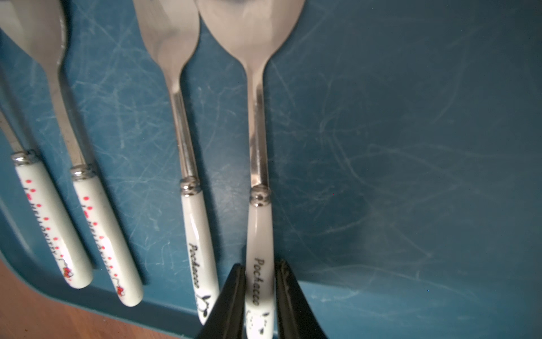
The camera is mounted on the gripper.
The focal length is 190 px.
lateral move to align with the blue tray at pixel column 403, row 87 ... right by 4.5 cm
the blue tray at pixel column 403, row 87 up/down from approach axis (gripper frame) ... up by 8.2 cm
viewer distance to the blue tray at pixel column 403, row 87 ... 6.1 cm
